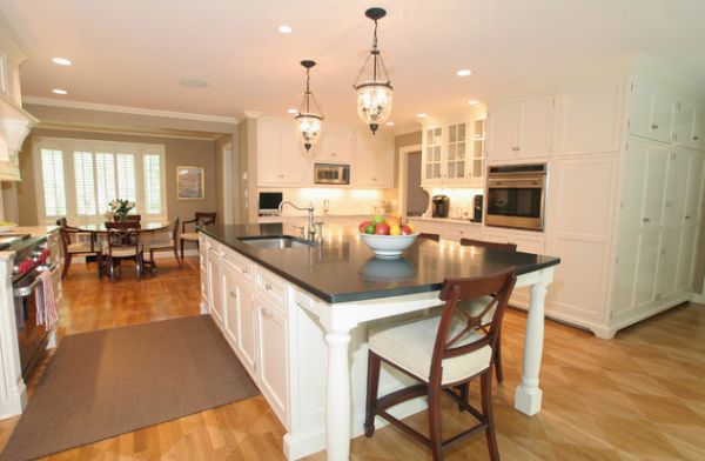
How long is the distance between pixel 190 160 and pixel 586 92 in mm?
6784

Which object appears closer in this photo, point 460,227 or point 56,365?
point 56,365

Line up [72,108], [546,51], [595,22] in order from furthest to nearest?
[72,108] → [546,51] → [595,22]

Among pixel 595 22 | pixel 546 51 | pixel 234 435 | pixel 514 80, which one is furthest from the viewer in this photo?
pixel 514 80

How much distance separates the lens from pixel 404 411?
2.18 meters

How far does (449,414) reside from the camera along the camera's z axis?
7.32ft

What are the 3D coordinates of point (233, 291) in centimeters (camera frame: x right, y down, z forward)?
(-88, 44, 270)

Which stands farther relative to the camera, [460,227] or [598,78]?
[460,227]

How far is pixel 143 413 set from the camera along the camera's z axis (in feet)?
7.22

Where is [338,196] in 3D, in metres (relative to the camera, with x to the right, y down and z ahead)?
(-0.25, -0.62, 6.79)

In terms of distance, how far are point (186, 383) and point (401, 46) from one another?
300 centimetres

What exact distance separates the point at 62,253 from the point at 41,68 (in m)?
4.08

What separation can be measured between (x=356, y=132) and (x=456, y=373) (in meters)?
5.44

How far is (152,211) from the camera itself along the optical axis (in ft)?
23.9

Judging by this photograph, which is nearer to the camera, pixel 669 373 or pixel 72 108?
pixel 669 373

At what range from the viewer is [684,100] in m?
3.84

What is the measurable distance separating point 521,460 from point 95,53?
4.30 metres

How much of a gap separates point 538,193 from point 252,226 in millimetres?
3058

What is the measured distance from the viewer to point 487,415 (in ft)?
5.76

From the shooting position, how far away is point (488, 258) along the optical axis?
215 centimetres

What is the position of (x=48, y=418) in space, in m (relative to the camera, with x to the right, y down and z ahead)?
(-1.77, 1.09, 2.14)

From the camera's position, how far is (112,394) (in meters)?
2.39

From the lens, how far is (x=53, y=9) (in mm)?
2459
